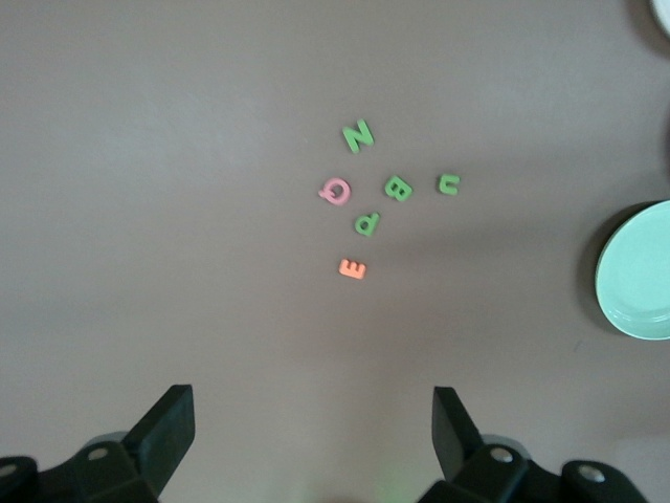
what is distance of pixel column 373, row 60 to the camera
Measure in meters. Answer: 0.492 meters
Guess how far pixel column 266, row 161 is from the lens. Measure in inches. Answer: 20.5 inches
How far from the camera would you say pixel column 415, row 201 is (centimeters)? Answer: 53.7 centimeters
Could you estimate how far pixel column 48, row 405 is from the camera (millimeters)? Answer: 608 millimeters
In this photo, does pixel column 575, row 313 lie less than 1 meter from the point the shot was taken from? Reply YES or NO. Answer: YES
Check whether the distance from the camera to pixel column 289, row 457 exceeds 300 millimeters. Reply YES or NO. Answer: YES
